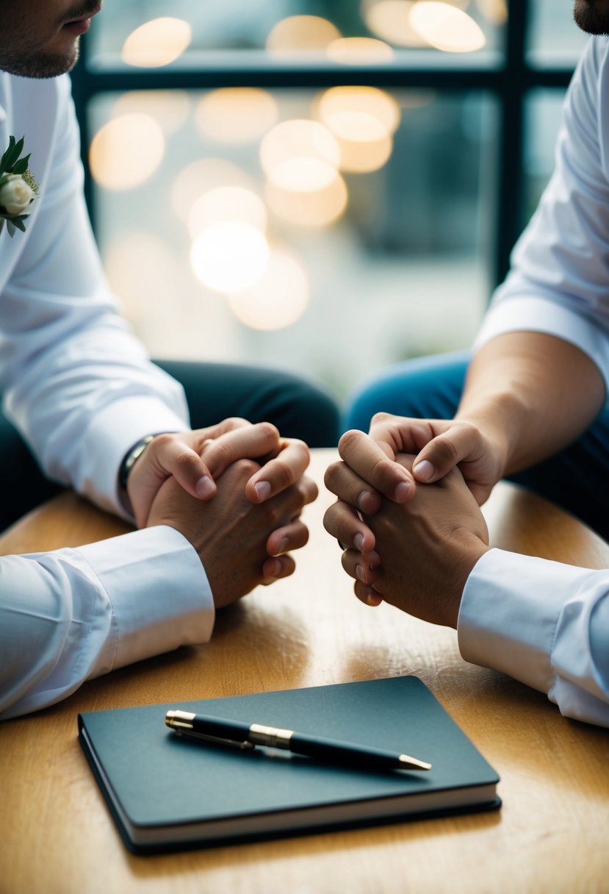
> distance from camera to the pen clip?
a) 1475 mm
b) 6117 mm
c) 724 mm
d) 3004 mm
c
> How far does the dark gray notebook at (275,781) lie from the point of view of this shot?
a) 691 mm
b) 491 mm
a
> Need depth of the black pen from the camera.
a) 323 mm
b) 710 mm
b
